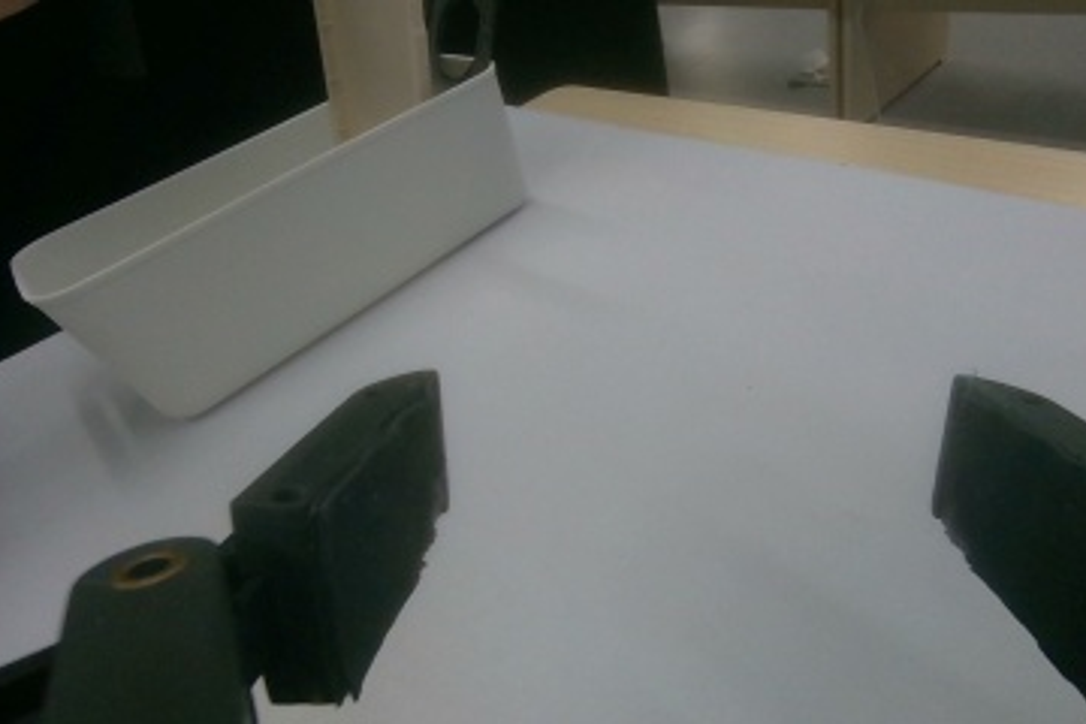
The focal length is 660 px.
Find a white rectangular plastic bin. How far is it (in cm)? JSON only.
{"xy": [218, 266], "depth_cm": 33.5}
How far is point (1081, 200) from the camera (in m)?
0.370
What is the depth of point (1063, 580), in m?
0.074
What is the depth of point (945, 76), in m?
2.001
